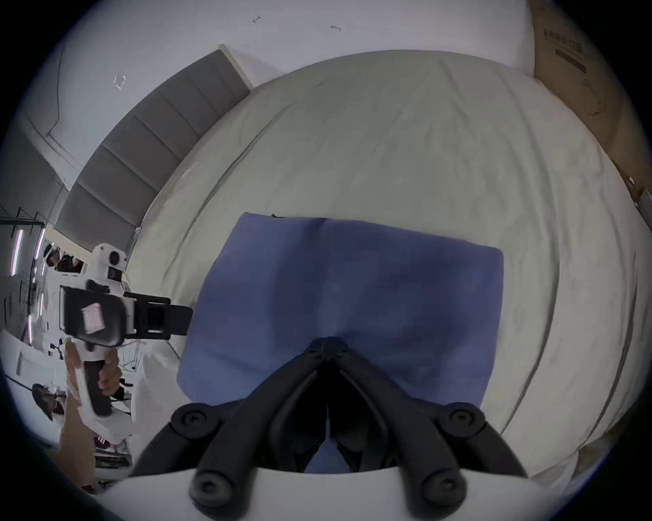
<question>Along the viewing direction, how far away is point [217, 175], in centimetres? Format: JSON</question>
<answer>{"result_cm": 32.5}</answer>
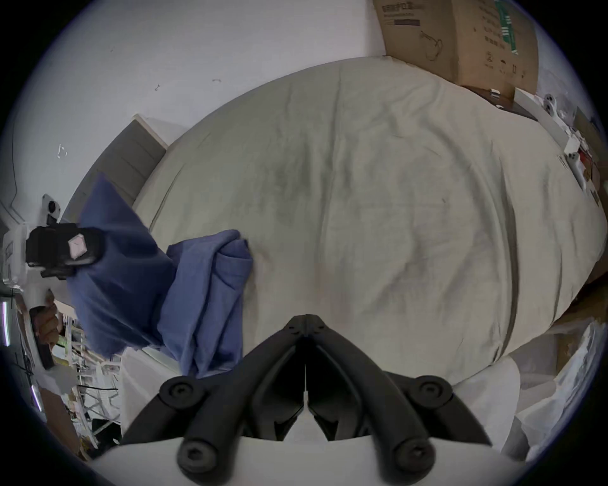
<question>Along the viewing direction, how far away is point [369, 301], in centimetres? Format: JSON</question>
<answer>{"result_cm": 14.5}</answer>
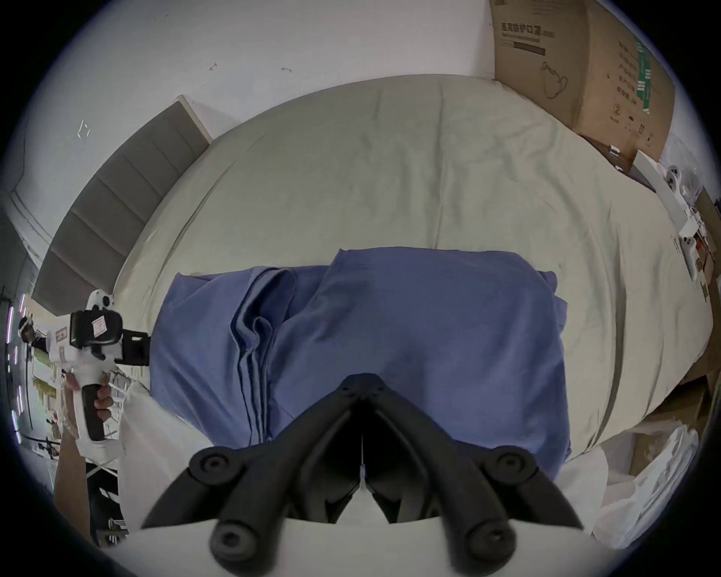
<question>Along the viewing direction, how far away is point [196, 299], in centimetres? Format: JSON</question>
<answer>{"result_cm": 18.6}</answer>
